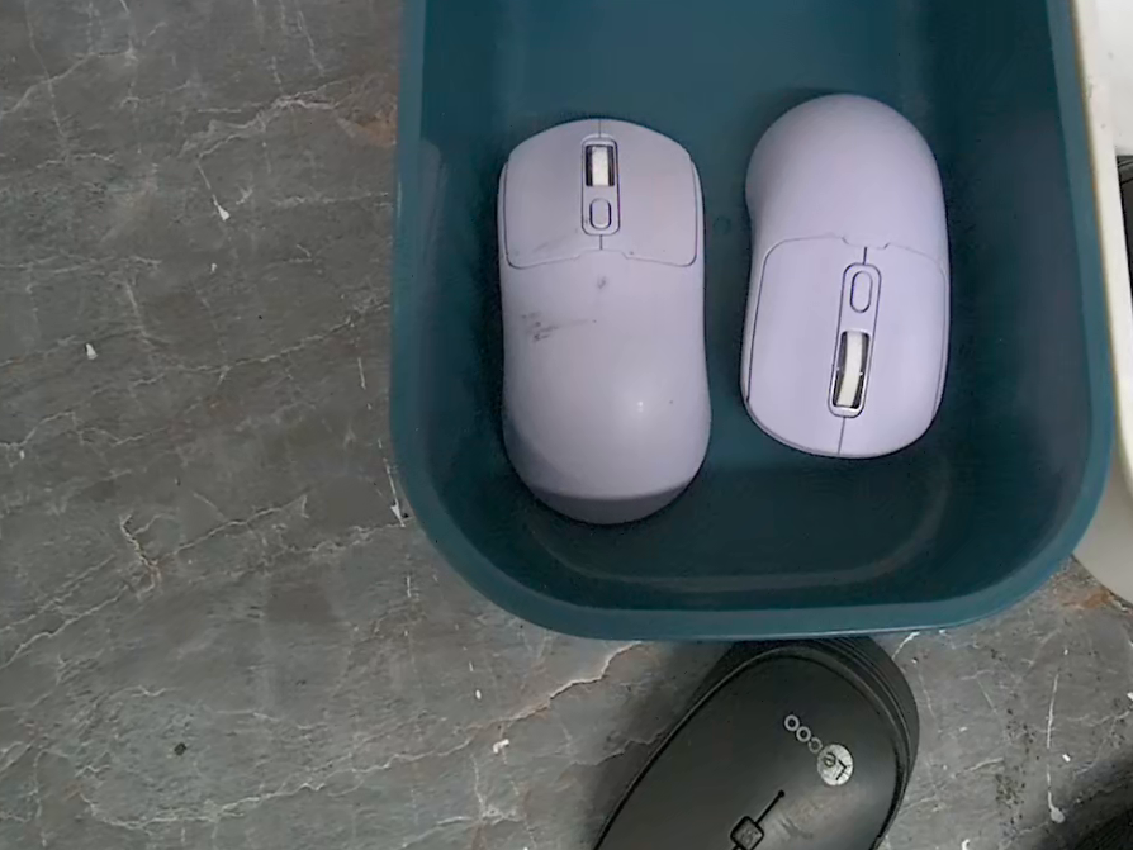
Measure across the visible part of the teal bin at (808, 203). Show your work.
Actual span ≈ 16.5 cm
Edges: (397, 203), (1093, 203)
Apparent span = 1093 - 397 = 696 px
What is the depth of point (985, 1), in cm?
24.8
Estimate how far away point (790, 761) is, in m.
0.211
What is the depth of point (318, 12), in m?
0.276
